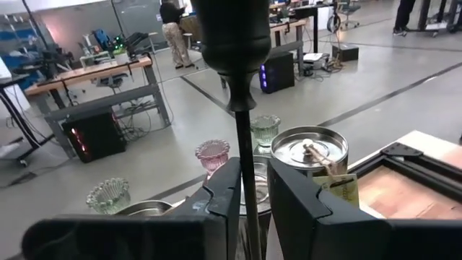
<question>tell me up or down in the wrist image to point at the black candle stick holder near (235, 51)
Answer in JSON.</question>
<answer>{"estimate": "up"}</answer>
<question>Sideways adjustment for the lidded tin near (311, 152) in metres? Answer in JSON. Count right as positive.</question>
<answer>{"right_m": 0.069}</answer>
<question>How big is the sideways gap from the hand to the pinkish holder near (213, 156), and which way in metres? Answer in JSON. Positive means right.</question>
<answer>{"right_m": -0.032}</answer>
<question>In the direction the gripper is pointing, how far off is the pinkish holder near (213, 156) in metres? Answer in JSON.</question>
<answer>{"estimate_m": 0.136}</answer>
